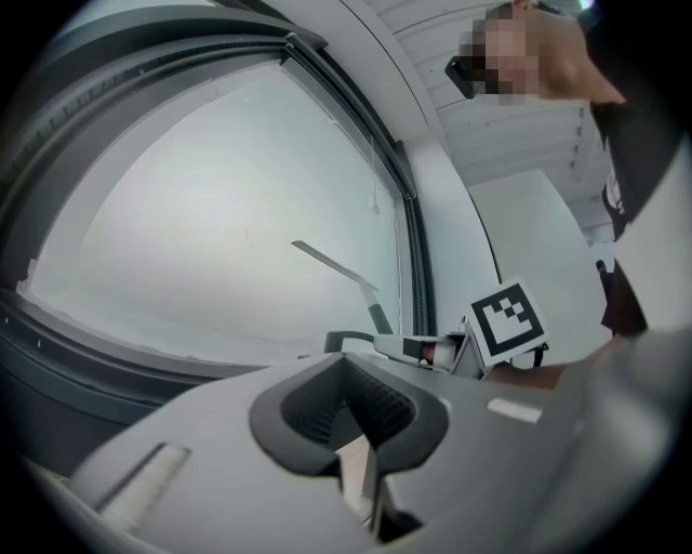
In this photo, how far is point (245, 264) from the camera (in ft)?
0.60

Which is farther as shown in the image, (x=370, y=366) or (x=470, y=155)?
(x=470, y=155)

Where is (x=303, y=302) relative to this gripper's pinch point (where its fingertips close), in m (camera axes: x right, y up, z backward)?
(-0.072, 0.015, -0.134)

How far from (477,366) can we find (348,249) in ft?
1.04

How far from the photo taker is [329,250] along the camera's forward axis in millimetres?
314

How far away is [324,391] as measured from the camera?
0.08 m

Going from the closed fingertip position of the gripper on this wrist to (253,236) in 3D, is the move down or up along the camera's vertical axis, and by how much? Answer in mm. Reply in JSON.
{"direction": "up", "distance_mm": 107}

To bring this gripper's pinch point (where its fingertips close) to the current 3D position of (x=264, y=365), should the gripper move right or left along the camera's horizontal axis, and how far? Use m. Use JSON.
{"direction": "left", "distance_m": 0.107}

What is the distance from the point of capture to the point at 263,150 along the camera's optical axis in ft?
0.72

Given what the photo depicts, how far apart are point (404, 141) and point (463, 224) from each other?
3.003ft

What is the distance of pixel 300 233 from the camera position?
262 millimetres

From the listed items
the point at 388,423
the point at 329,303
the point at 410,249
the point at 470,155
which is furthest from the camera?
the point at 470,155

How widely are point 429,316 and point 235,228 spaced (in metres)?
0.60

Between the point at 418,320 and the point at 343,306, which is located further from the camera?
the point at 418,320

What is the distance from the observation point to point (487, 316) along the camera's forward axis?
110 mm

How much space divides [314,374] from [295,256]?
19.9 centimetres

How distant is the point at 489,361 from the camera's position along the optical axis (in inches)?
3.68

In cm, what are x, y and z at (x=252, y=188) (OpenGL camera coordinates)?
(-13.4, 12.8, -20.1)

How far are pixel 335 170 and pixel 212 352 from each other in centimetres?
45.7

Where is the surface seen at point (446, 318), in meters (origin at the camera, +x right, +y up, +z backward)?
(0.364, -0.150, -0.527)

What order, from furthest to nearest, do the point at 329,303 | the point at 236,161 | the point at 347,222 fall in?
the point at 347,222
the point at 329,303
the point at 236,161

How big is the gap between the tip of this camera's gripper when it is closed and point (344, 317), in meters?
0.21

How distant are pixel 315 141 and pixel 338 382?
0.48 m

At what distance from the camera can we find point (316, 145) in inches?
13.46

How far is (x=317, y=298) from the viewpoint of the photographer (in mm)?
269

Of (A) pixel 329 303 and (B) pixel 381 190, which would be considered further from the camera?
(B) pixel 381 190

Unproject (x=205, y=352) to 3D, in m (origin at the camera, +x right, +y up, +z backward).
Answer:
(-0.142, -0.077, -0.129)
